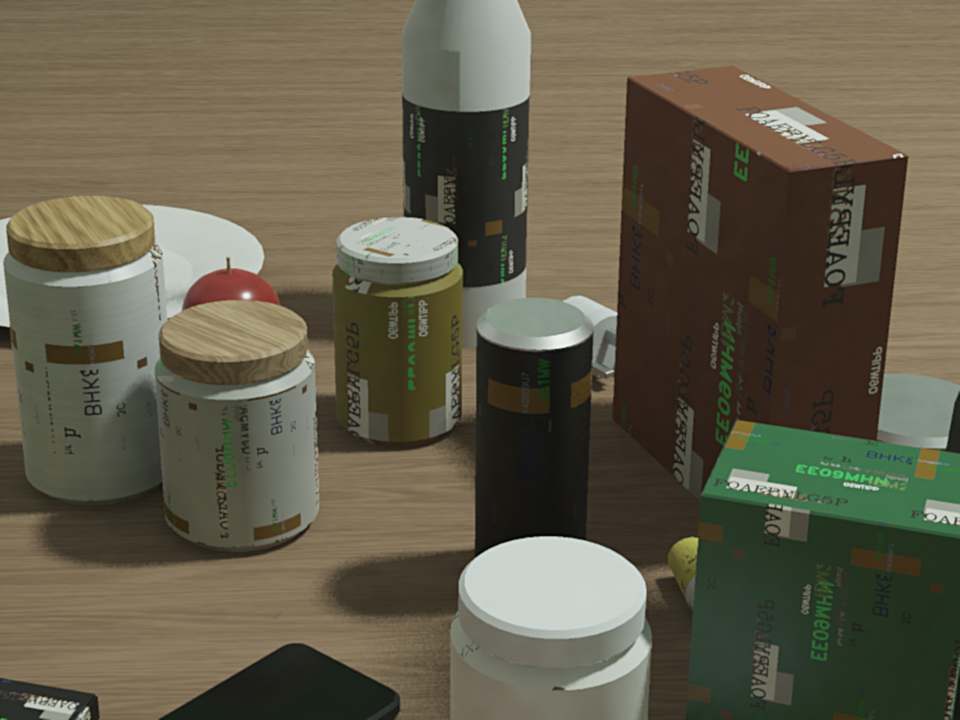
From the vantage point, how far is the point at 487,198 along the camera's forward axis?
107.7cm

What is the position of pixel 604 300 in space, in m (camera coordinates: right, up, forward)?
(0.081, 0.039, 1.185)

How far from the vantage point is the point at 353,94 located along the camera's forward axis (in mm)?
1605

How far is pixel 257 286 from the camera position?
1.072m

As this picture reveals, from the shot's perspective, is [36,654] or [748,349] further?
[748,349]

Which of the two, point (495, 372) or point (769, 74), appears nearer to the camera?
point (495, 372)

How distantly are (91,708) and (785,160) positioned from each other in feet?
1.268

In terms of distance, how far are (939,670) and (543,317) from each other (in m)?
0.280

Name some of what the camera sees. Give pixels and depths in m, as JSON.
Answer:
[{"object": "box", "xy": [749, 267], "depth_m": 0.856}]

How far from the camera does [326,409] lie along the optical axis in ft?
3.401

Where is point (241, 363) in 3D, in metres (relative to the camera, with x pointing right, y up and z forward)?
(-0.111, -0.002, 0.848)

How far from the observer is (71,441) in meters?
0.912

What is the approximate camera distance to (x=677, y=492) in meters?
0.951

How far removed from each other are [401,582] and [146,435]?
0.159 m

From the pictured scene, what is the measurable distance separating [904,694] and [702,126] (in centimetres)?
35.2

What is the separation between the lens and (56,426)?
0.910 meters

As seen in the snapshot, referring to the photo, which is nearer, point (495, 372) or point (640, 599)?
point (640, 599)

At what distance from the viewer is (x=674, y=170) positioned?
91.1 centimetres
